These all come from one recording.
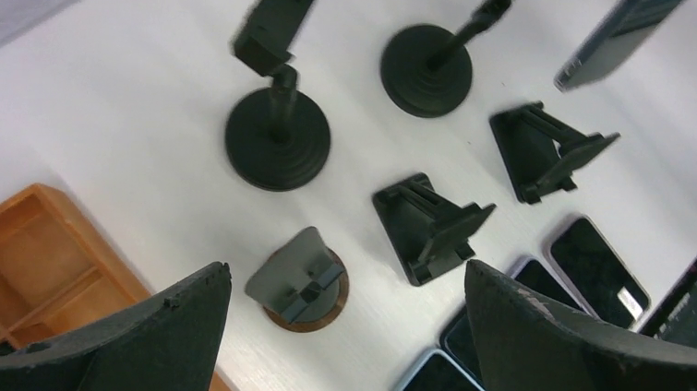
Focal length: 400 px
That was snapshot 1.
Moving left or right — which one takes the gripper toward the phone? right
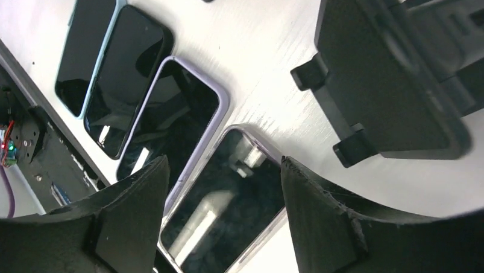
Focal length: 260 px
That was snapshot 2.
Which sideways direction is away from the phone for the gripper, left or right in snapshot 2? right
